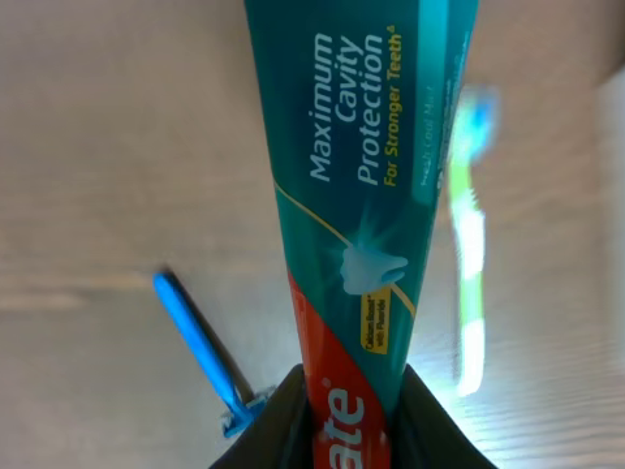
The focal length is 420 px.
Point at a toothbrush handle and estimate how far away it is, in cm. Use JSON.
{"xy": [176, 305], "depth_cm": 27.8}
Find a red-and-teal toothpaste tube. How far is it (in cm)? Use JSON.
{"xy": [358, 214], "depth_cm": 5.9}
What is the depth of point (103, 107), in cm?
28.1
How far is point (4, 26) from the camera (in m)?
0.276
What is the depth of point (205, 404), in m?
0.294
